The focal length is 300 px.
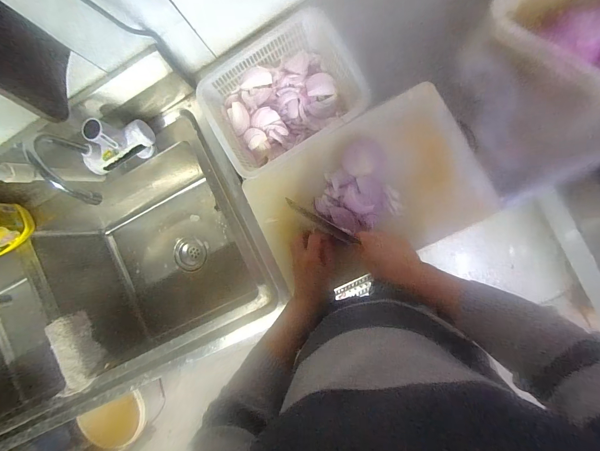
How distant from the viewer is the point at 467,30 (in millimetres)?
635

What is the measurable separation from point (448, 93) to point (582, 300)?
1095mm

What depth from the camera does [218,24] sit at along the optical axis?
64.8 cm

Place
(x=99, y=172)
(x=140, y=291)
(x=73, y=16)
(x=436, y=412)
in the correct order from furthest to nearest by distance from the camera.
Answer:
(x=140, y=291) → (x=99, y=172) → (x=73, y=16) → (x=436, y=412)

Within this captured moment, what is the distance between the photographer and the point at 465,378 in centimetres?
31.1

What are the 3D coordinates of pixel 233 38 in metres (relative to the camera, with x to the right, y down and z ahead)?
(-0.154, -0.433, 0.691)

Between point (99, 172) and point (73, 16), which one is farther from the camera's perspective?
point (99, 172)

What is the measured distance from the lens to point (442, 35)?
64.8 cm

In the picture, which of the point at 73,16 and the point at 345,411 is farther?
the point at 73,16

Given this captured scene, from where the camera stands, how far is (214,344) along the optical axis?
0.67 m

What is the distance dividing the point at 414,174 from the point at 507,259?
0.91 m

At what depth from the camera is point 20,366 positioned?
3.279 ft

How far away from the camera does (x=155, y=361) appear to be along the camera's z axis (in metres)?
0.69

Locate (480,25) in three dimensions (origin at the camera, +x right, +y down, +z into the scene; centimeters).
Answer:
(37.9, -42.0, 62.5)

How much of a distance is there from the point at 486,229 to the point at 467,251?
4.67 inches

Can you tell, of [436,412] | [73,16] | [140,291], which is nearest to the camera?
[436,412]

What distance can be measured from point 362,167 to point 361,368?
0.37 meters

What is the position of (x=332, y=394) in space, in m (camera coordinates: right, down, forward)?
(0.036, 0.187, 0.330)

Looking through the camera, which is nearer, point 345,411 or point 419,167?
point 345,411

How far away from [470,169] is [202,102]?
559mm

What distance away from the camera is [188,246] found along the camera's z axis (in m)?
0.97

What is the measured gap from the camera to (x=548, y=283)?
47.84 inches

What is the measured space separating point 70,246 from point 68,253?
0.02 metres
